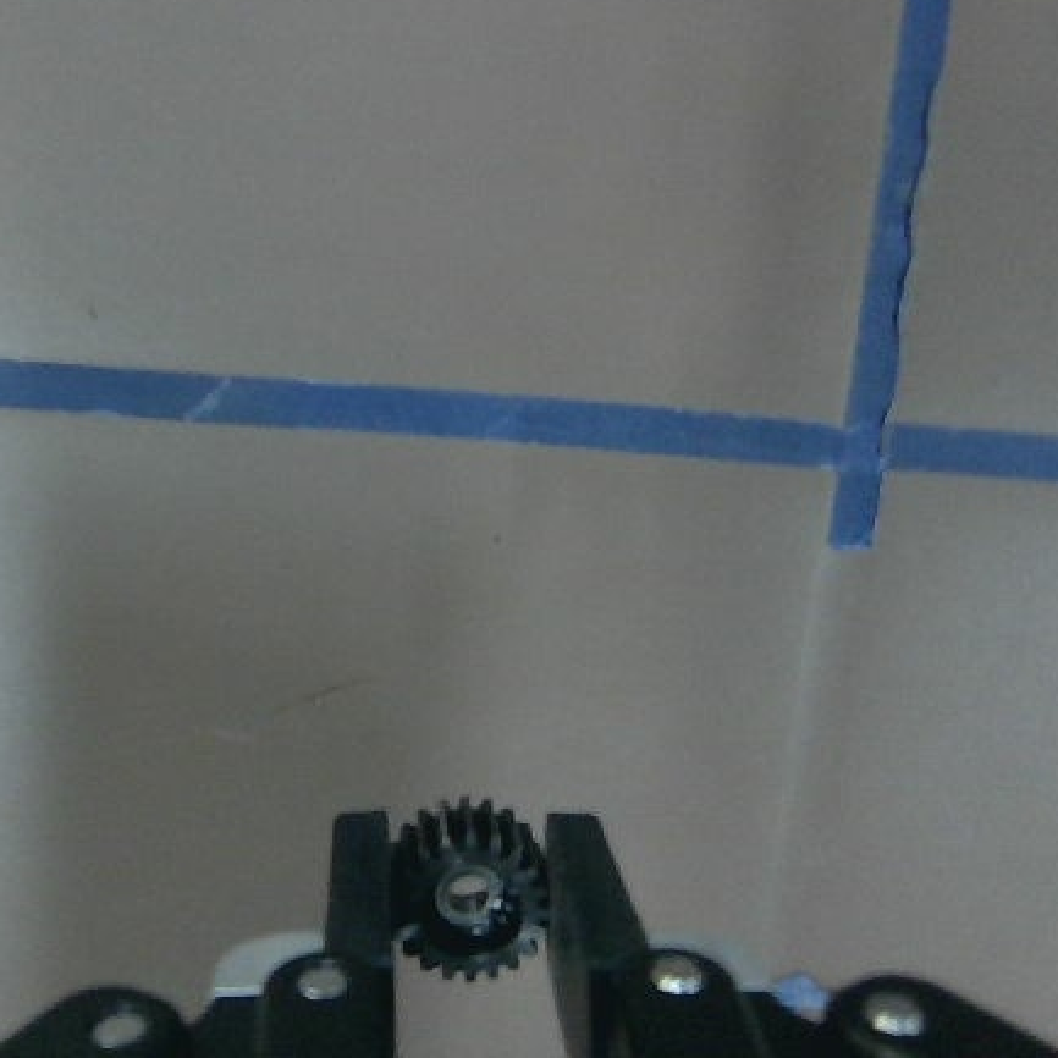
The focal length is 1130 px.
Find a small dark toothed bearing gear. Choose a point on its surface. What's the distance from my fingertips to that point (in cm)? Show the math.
Where the fingertips would meet: pixel (465, 882), depth ≈ 16.0 cm
Small dark toothed bearing gear: pixel (465, 863), depth ≈ 14.2 cm
Ahead = object depth - fingertip depth = 14.2 - 16.0 = -1.8 cm
Right of the fingertips ≈ -0.1 cm
Down from the fingertips ≈ -0.9 cm
Distance = √(ahead² + right² + down²) = √((-1.8)² + (-0.1)² + (-0.9)²) = 2.0 cm
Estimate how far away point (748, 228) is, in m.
0.234
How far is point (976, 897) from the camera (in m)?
0.259
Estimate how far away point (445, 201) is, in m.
0.232
